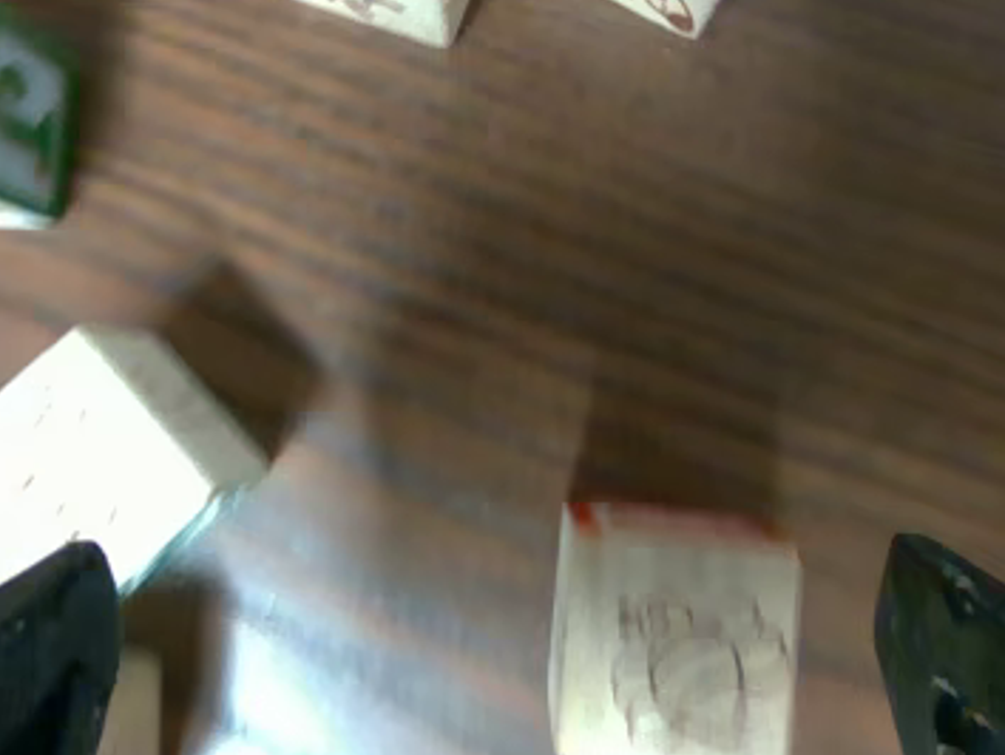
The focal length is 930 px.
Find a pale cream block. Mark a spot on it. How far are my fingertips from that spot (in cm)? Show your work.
Where the fingertips would meet: pixel (477, 621), depth: about 9.5 cm
Pale cream block: pixel (679, 583), depth: about 12.1 cm
Forward = object depth - fingertip depth = 12.1 - 9.5 = 2.6 cm
Right of the fingertips: about 2.6 cm
Down from the fingertips: about 0.5 cm
Distance = sqrt(forward^2 + right^2 + down^2) = sqrt(2.6^2 + 2.6^2 + 0.5^2) = 3.7 cm
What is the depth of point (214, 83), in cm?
15.9
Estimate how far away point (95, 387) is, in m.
0.124
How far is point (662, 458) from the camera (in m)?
0.152
